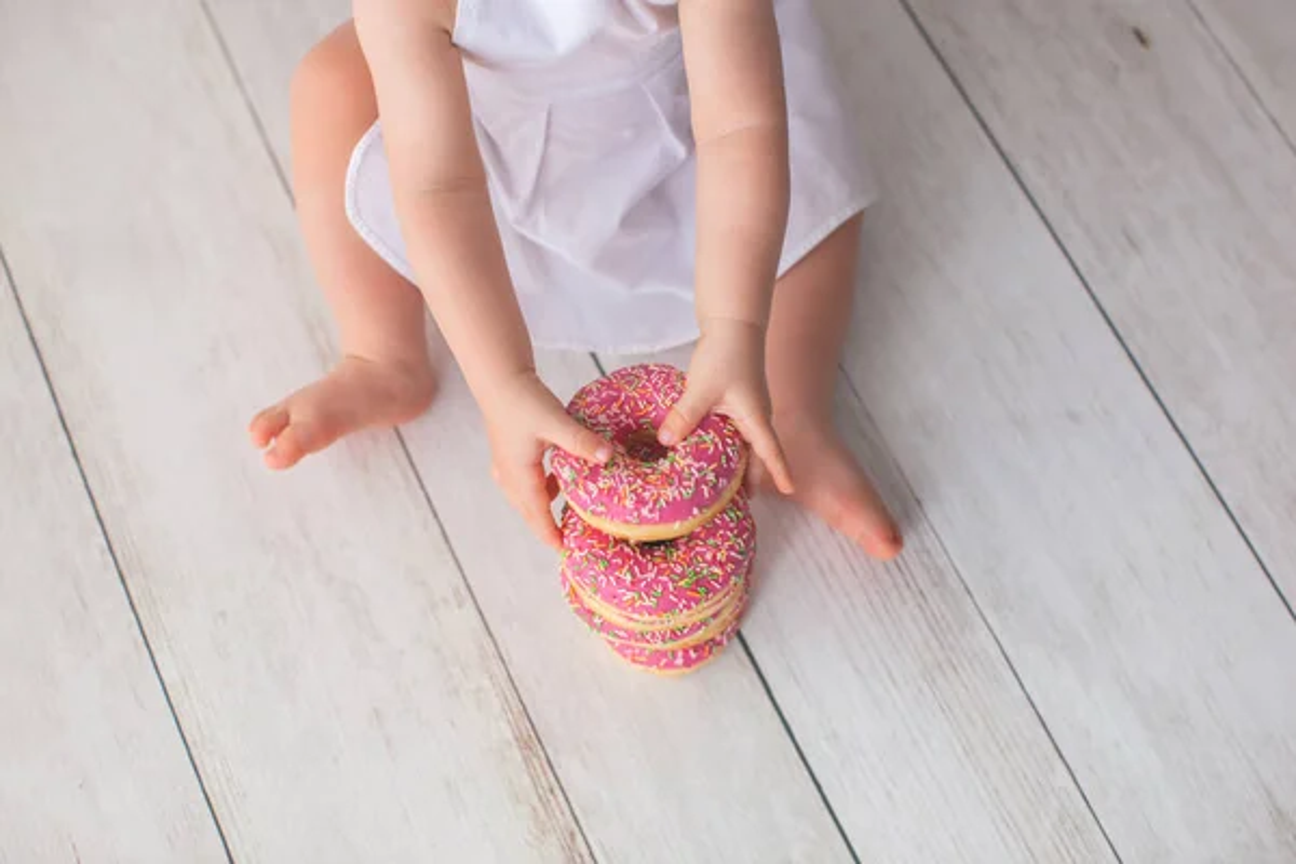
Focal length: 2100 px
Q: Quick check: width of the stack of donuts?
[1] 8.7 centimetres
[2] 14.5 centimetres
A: [1] 8.7 centimetres
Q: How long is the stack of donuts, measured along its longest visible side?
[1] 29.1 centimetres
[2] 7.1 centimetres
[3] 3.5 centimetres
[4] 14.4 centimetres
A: [4] 14.4 centimetres
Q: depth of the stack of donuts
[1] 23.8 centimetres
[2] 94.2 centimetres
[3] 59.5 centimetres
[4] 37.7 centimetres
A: [2] 94.2 centimetres
